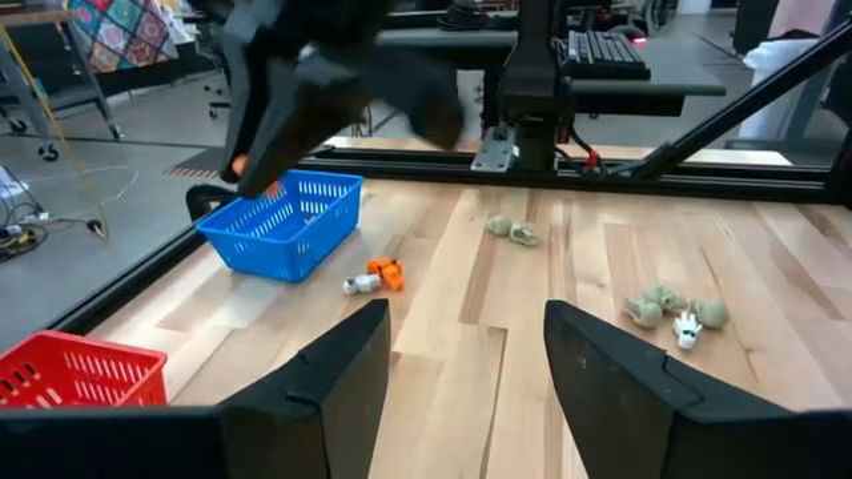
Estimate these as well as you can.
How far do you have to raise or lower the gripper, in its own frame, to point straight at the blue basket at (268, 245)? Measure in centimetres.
It's 8.1 cm down in the gripper's frame.

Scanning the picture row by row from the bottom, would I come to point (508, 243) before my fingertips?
No.

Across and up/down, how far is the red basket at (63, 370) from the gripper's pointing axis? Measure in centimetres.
You'd move 26.9 cm to the left and 13.2 cm down.

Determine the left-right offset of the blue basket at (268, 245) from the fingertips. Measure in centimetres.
It's 16.0 cm to the left.

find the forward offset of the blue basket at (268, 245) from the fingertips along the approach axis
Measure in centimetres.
Close to 27.4 cm.

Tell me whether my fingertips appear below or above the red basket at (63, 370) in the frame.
The fingertips appear above the red basket at (63, 370) in the frame.

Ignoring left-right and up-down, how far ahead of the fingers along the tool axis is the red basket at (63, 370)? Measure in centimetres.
Estimated 15.4 cm.

